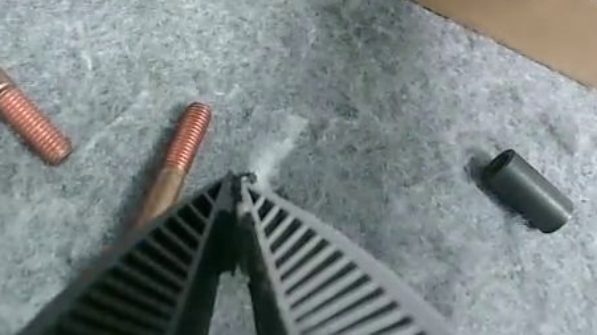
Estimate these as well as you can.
<question>depth from camera for the bolt
Use meters. Answer in a sentence.</question>
<answer>Seen from the camera, the bolt lies at a depth of 0.198 meters.</answer>
<question>0.034 meters: is the loose sleeve wider than that?</question>
<answer>Nope</answer>
<question>distance camera the loose sleeve
Use meters. Answer in a sentence.</question>
<answer>The depth of the loose sleeve is 0.243 meters.</answer>
